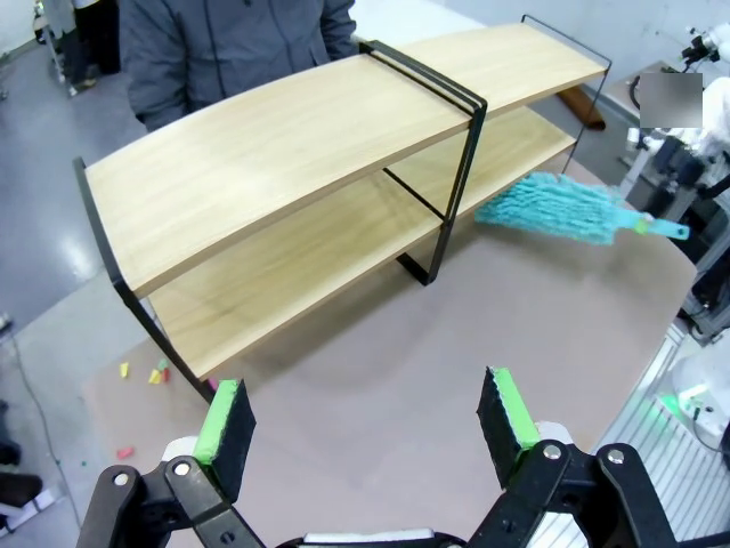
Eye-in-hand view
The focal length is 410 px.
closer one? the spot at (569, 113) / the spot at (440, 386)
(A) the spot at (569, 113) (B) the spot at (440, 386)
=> B
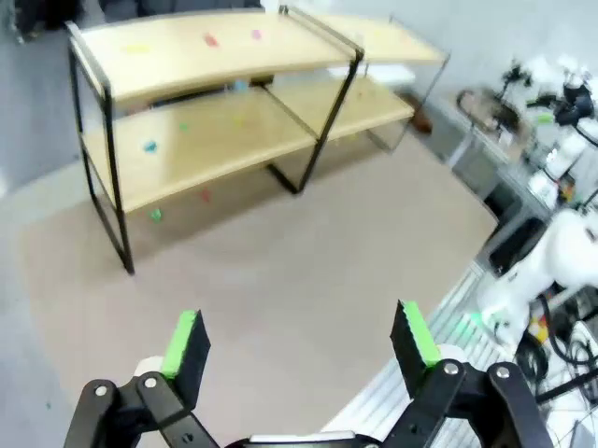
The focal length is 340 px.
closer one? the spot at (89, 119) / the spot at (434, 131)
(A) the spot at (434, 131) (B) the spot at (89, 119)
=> B
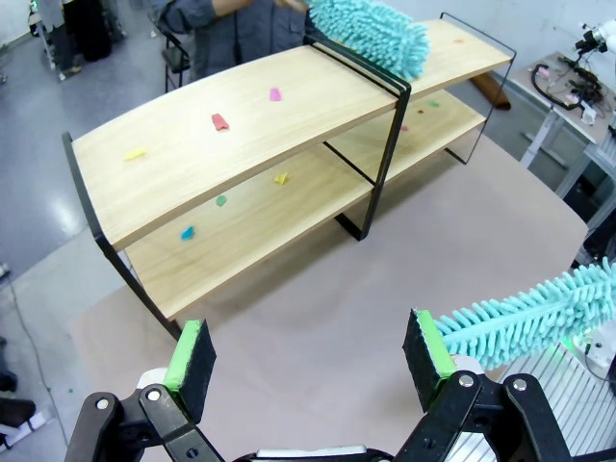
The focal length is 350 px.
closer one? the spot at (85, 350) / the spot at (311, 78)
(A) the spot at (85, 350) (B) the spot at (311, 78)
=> B
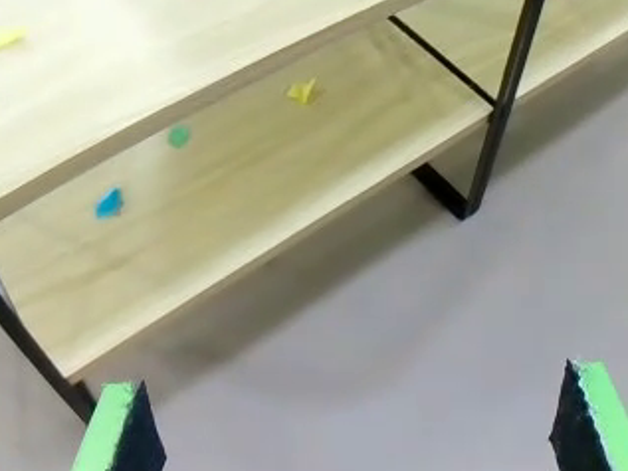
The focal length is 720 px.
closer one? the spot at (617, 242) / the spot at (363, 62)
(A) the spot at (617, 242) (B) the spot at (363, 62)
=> B
